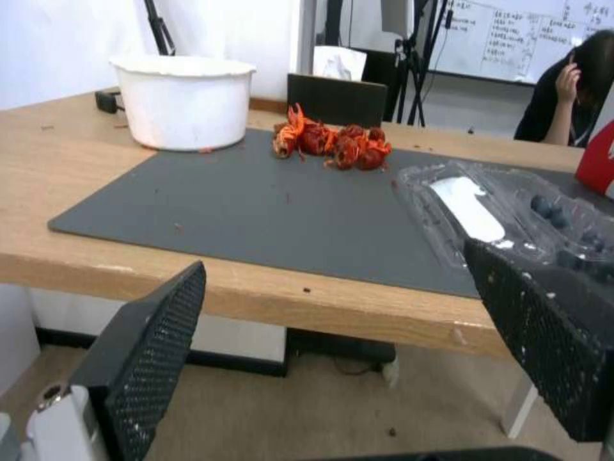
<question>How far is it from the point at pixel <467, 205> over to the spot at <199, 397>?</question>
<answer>about 1.063 meters</answer>
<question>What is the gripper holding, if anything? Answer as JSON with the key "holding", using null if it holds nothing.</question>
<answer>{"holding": null}</answer>
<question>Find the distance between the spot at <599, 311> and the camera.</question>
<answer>about 0.072 meters</answer>
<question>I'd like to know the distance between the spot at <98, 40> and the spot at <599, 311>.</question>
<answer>about 1.027 meters</answer>
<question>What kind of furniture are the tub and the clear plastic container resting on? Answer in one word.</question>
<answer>Table</answer>
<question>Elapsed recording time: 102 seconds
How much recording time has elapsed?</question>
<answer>102 seconds</answer>
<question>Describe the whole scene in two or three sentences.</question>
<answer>A wooden table with a dark grey mat holds a white tub, a pile of red-orange crayfish-like items and a clear plastic container with small dark round items. Two black textured gripper fingers reach in from the bottom corners. Behind the table are a whiteboard with writing, some stands and a dark-haired person with a hand raised to their head.</answer>
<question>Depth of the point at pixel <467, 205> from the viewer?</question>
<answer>about 0.340 meters</answer>
